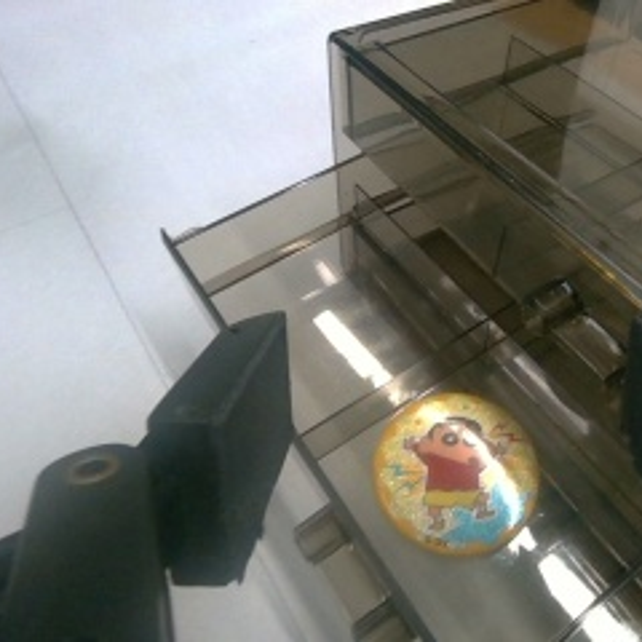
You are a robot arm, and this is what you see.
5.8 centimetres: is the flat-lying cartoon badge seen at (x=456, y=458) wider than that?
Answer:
Nope.
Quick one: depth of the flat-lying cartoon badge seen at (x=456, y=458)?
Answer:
The camera is 15.4 centimetres from the flat-lying cartoon badge seen at (x=456, y=458).
